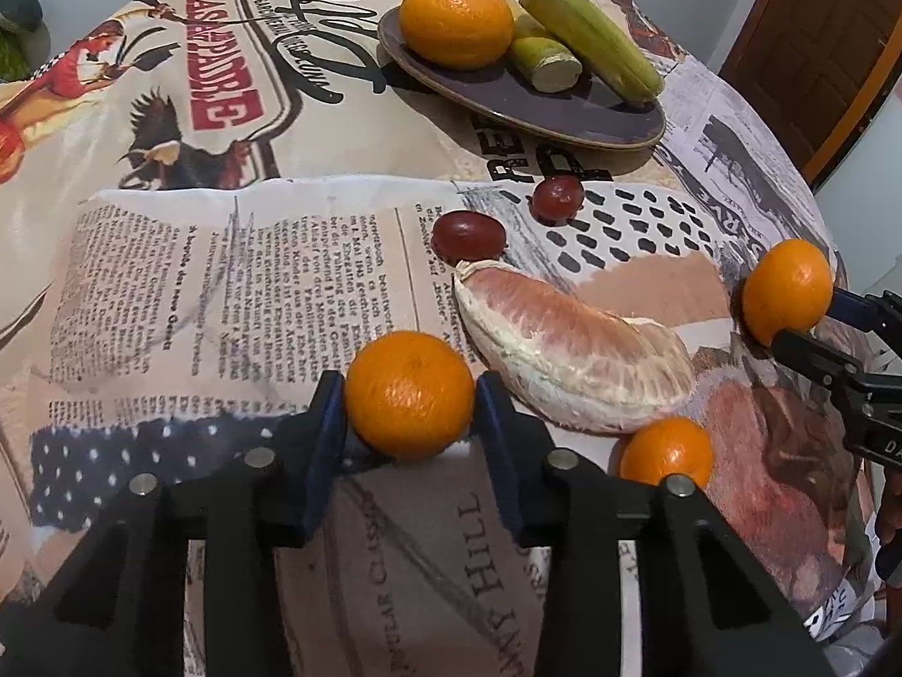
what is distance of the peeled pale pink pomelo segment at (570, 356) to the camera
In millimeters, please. about 119 mm
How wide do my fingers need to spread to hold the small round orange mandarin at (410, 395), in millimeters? about 35 mm
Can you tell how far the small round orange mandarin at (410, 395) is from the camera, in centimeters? about 9.8 cm
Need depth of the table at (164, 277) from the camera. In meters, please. about 0.132 m
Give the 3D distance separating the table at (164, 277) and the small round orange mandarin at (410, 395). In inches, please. about 4.1 in
